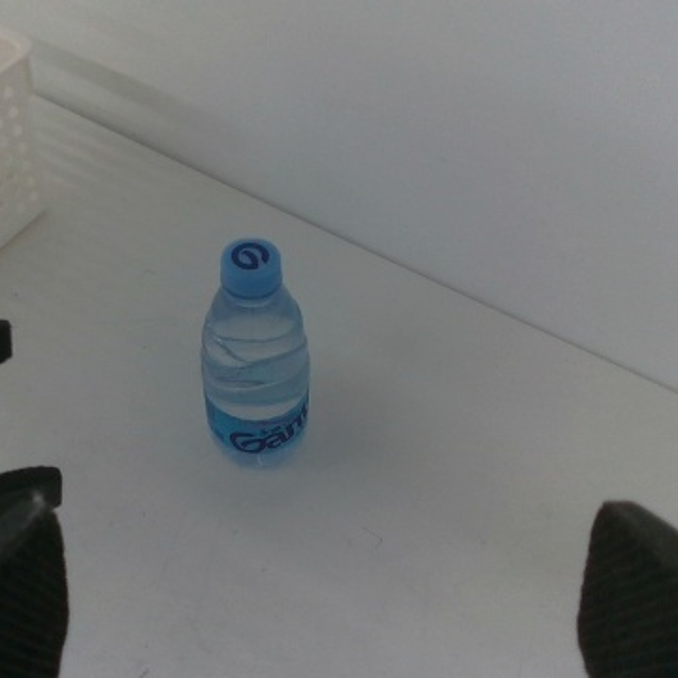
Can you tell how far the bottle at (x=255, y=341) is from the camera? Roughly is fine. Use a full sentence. Looking through the camera, the bottle at (x=255, y=341) is about 46 cm away.
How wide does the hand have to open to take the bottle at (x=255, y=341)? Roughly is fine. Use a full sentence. The breadth of the bottle at (x=255, y=341) is about 6 cm.
